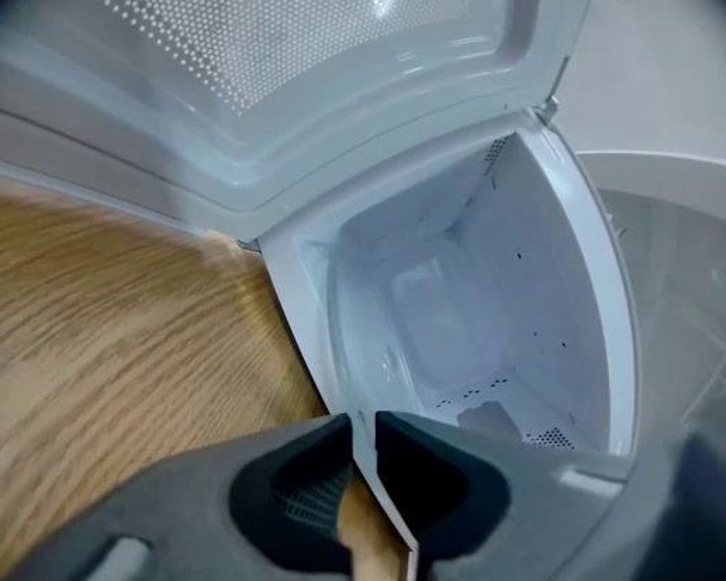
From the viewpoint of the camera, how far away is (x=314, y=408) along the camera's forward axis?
150mm

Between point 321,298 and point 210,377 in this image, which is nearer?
point 210,377

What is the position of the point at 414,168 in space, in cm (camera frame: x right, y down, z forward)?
(3.3, -8.1, 12.9)

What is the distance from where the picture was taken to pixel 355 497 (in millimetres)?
129

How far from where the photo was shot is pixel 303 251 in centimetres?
14.9

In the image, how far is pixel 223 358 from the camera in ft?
0.338

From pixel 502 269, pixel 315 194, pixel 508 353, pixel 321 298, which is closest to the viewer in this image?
pixel 315 194

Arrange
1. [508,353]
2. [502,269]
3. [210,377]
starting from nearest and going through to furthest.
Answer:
[210,377] < [502,269] < [508,353]

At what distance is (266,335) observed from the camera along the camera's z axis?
0.476ft

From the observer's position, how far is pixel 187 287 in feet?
0.331

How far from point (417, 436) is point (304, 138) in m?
0.136

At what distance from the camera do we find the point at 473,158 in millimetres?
135

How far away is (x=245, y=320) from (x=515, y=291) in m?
0.306

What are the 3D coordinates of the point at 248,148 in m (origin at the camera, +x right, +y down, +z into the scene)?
(-0.053, -0.068, 0.084)

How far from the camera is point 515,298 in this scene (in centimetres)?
25.4

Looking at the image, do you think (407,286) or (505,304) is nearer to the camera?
(505,304)

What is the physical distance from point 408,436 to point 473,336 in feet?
1.119

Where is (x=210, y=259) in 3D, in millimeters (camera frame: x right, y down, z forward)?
(-102, -23, 125)

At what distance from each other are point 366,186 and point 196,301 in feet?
0.409

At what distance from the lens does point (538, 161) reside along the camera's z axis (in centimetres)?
10.8

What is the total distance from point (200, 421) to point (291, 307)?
0.292 ft

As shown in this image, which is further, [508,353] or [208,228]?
[508,353]

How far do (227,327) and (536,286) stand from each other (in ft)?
0.911
